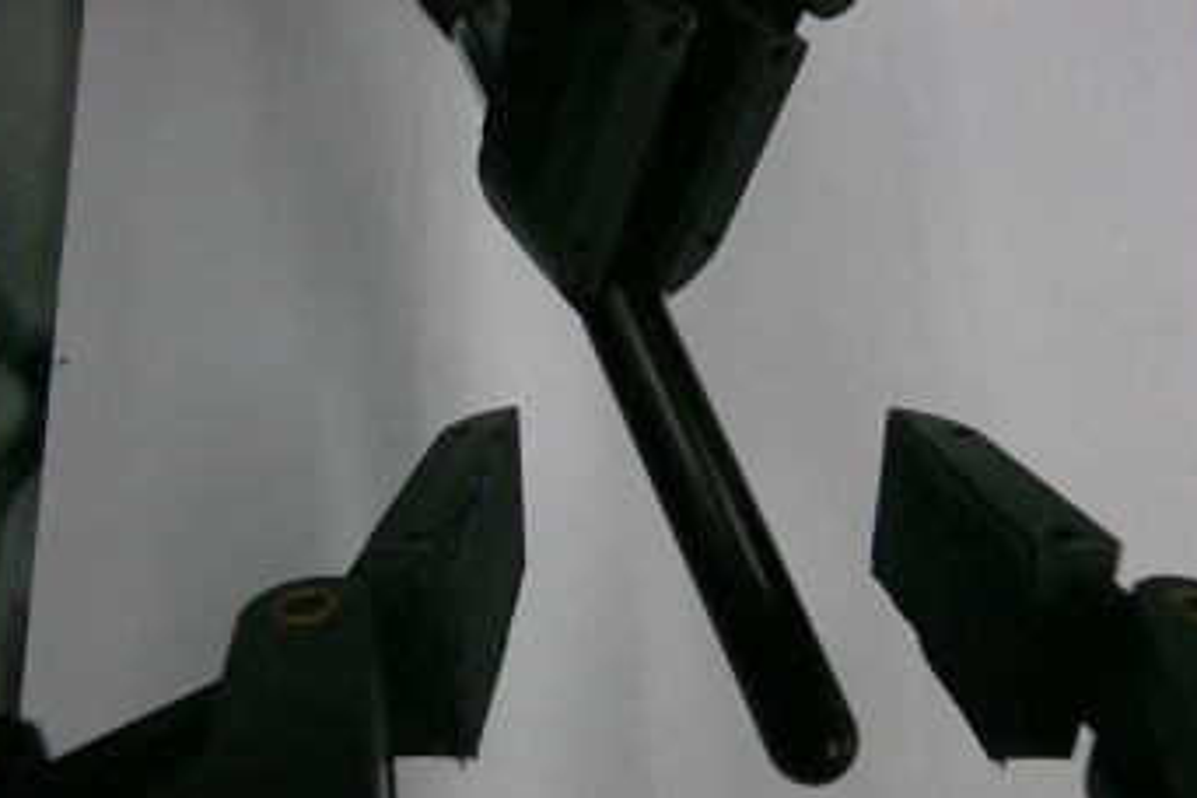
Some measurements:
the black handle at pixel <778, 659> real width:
1 cm
